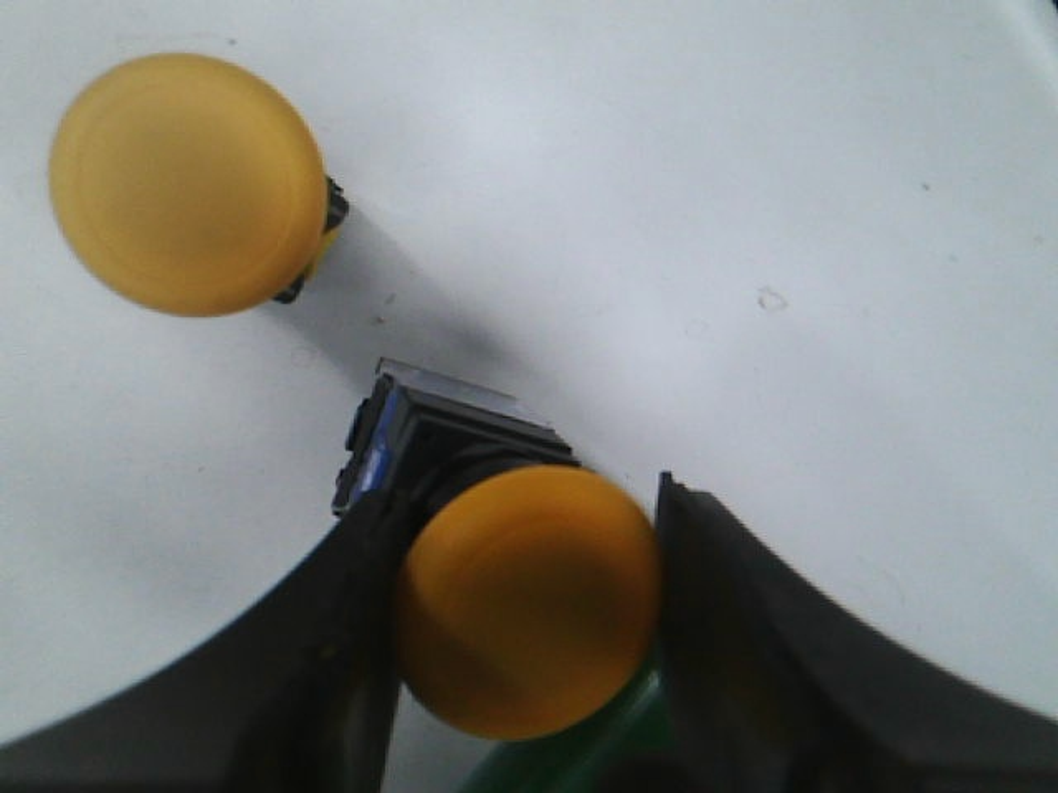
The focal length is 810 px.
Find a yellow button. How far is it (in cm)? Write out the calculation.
Pixel: (189, 182)
Edges: (188, 55), (188, 314)
Size in pixels = 314 − 55 = 259 px
Actual size ≈ 3.7 cm
Depth = focal length × actual size ÷ size in pixels = 810 × 3.7 ÷ 259 = 11.6 cm
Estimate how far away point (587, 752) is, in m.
0.159
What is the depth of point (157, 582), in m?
0.199
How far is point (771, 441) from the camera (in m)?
0.233
